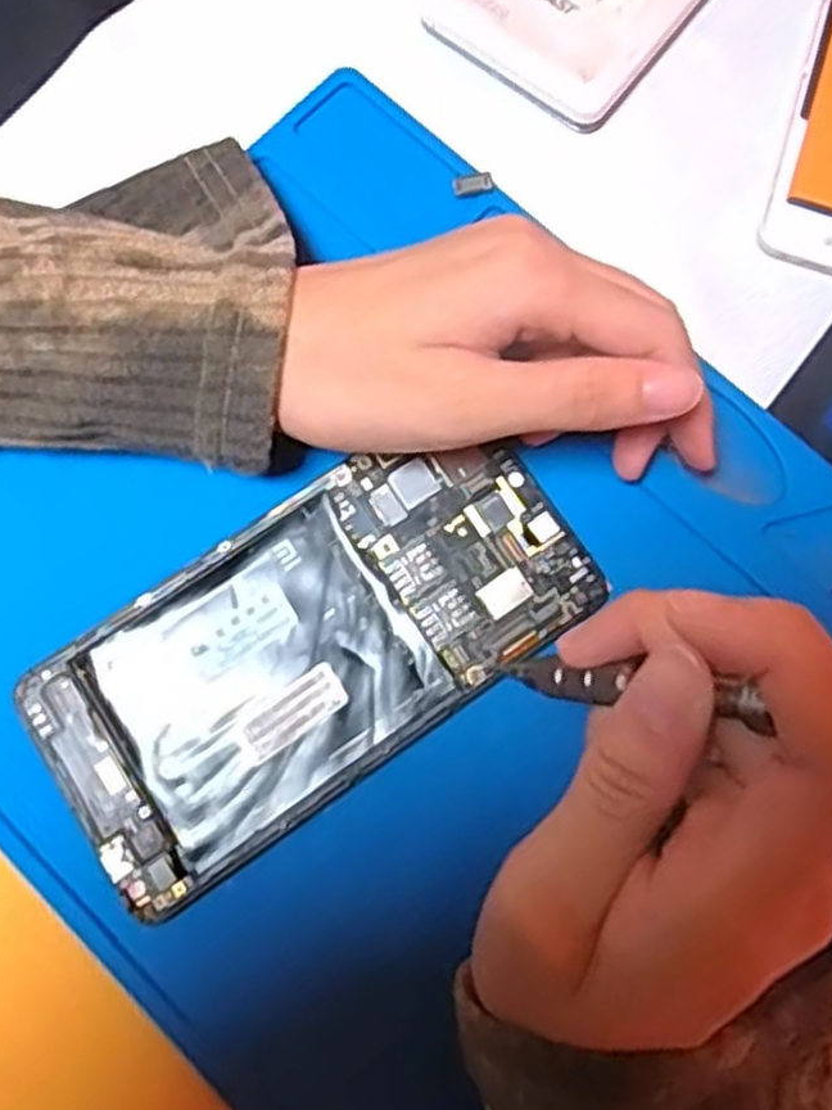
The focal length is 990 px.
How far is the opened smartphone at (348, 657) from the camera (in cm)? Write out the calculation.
Opposite edges: (75, 818), (543, 492)
True size parallel to the image plane ~ 15.4 cm
Apparent size = sqrt((543 - 75)**2 + (818 - 492)**2) = 570 px
Depth = focal length * true size / apparent size = 990 * 15.4 / 570 = 26.7 cm
